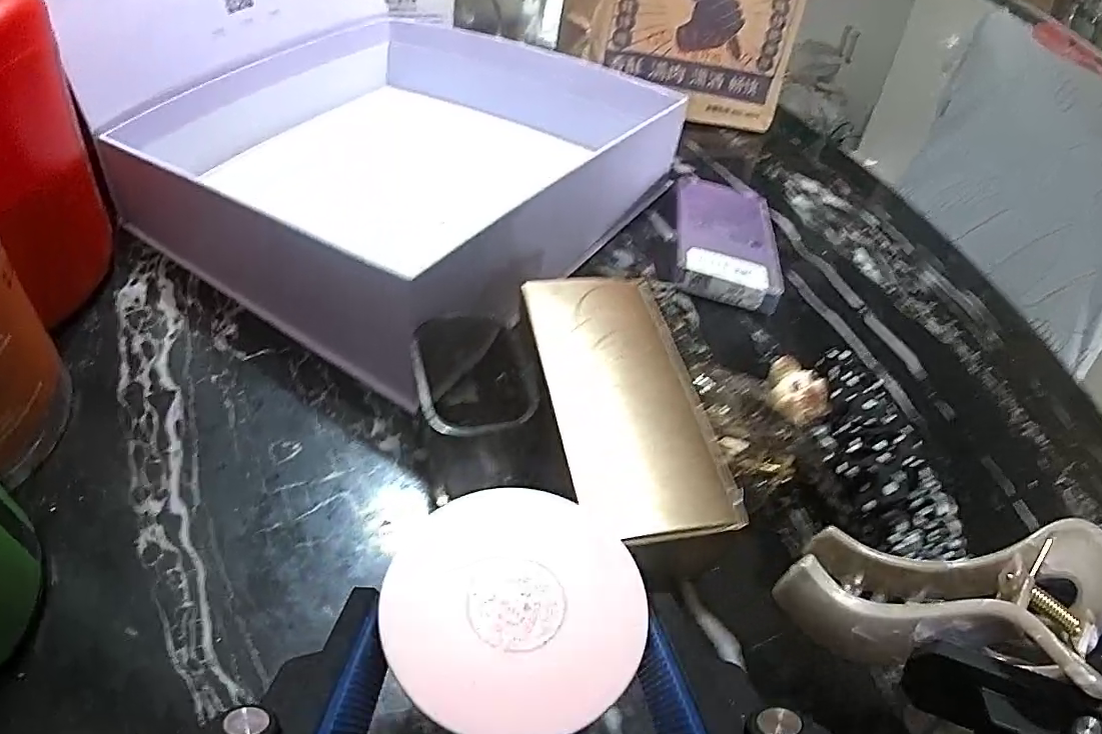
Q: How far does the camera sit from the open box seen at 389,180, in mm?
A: 302
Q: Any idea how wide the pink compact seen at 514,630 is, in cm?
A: 4.8
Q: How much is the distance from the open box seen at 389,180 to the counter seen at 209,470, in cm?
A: 18.8
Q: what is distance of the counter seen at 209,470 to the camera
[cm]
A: 19.5
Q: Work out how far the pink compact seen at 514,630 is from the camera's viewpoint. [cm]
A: 10.5
